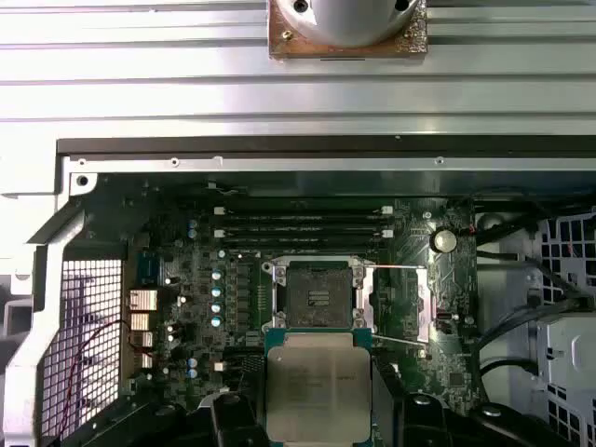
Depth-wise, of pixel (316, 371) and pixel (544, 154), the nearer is pixel (316, 371).
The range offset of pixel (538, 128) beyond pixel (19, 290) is 14.9 cm.
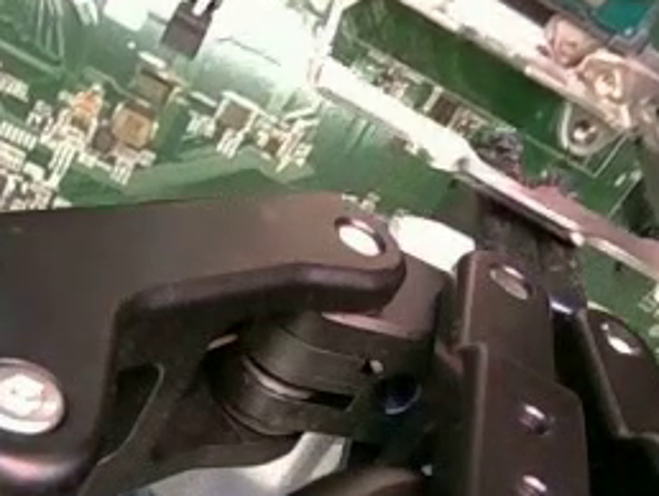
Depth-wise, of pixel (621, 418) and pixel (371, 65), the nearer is pixel (621, 418).
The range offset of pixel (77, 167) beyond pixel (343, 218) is 9.1 cm.
